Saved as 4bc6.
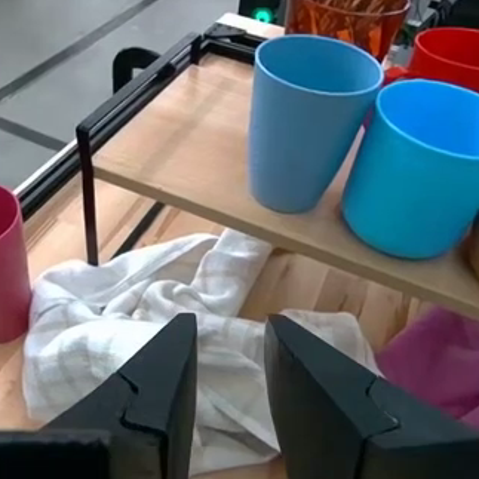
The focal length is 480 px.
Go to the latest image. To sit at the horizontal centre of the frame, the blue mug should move left.
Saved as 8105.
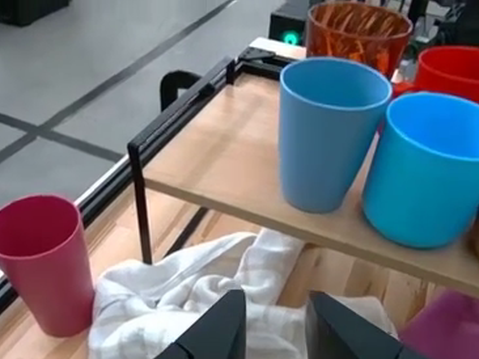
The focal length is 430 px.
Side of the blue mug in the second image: right.
